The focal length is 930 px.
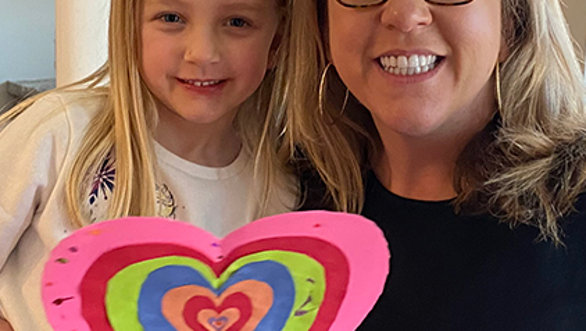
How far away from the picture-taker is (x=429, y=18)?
97 cm

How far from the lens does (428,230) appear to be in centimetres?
103

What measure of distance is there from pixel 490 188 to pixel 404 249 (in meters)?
0.12

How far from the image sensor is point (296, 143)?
46.6 inches

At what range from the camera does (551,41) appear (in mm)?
1068

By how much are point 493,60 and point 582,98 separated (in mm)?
164

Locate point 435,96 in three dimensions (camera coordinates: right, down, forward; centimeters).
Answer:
(15, -7, 98)

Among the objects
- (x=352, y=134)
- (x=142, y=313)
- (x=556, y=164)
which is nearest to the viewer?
(x=142, y=313)

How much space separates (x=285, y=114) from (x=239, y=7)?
0.18 meters

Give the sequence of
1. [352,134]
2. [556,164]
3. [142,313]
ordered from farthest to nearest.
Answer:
[352,134] > [556,164] > [142,313]

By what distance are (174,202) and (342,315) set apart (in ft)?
1.38

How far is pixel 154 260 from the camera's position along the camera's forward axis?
76 cm

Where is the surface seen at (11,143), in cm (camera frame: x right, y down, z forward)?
(-33, -3, 109)

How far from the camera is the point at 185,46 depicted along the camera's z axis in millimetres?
1083

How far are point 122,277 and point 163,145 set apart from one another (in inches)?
17.1

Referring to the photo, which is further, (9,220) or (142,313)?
(9,220)

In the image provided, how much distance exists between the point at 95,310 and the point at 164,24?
1.47 ft

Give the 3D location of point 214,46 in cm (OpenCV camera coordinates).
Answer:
(-9, -14, 107)

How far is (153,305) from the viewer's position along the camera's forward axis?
76cm

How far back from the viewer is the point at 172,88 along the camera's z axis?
111 centimetres

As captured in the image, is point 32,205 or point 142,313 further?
point 32,205

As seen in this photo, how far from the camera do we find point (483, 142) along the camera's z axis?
1071mm
